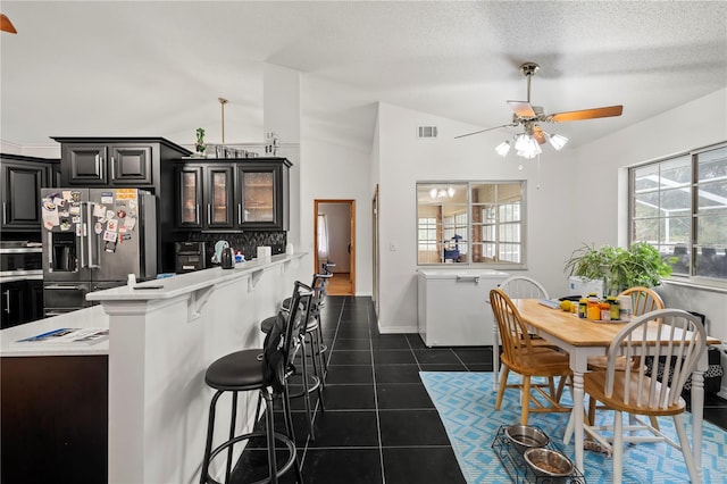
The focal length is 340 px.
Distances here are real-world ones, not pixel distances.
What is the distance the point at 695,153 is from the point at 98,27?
5.76m

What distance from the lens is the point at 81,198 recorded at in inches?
132

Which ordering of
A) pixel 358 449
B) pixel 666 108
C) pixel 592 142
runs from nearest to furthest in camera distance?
pixel 358 449
pixel 666 108
pixel 592 142

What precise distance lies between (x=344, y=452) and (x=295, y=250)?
7.36ft

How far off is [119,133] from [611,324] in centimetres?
720

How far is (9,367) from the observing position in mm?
1327

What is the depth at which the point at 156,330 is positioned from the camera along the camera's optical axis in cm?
127

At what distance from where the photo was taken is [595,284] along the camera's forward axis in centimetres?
399

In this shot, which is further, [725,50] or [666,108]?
[666,108]

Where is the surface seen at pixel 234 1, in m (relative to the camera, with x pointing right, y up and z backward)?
(-1.05, 1.96, -2.79)

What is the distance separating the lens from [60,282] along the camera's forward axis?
11.2ft

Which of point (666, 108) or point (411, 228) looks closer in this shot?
point (666, 108)

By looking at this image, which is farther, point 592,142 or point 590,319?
point 592,142

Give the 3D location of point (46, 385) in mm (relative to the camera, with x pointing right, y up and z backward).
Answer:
(-1230, -556, -1330)

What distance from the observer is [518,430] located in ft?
6.87

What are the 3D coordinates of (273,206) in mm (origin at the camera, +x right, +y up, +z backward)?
(-1054, 418, -4008)

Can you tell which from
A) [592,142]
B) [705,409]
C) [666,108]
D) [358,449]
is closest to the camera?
[358,449]

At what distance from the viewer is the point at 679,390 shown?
1.71 meters

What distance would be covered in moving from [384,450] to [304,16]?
336cm

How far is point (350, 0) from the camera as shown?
265cm

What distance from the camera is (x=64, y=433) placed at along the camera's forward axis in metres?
1.33

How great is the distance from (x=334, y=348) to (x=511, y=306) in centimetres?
243

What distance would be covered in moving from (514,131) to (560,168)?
82 centimetres
